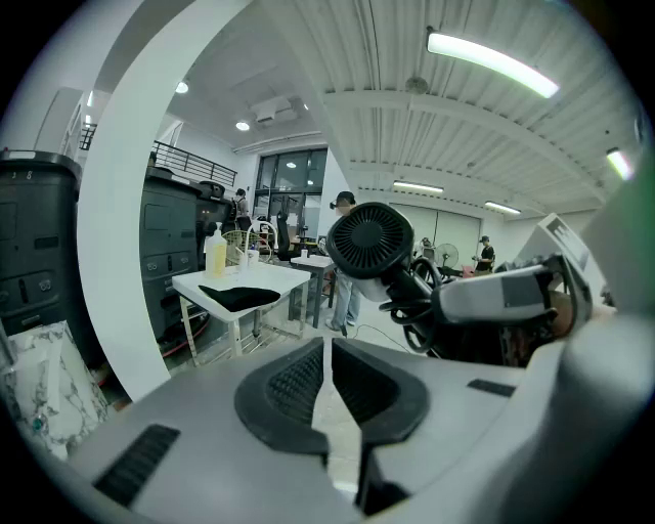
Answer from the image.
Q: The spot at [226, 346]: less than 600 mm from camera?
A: No
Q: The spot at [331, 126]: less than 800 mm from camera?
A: No
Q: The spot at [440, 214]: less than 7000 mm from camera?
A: Yes
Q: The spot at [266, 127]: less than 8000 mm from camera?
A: Yes
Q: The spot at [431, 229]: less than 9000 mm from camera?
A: Yes
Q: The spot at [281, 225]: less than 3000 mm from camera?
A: Yes
